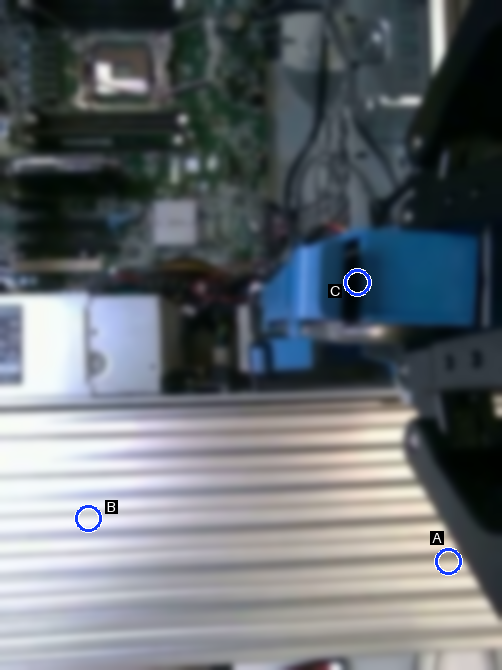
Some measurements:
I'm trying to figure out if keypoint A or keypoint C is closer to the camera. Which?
Keypoint C
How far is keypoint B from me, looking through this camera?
416 millimeters
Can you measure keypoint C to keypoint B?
417 millimeters
